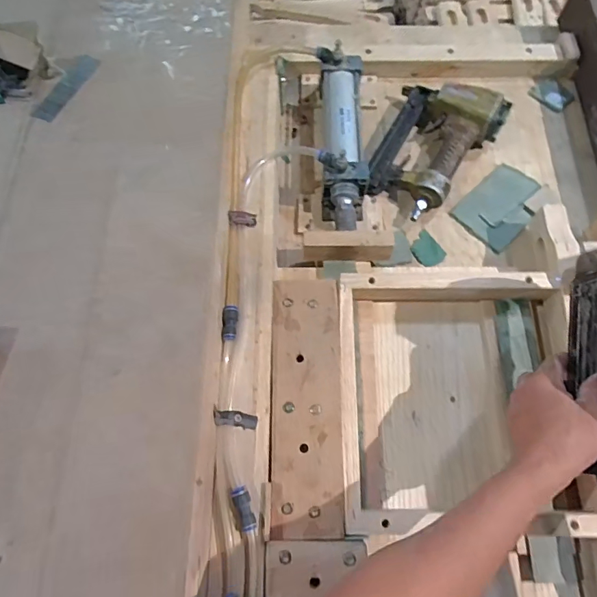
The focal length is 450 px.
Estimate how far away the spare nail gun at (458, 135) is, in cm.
66.0
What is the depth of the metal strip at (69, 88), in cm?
55.0
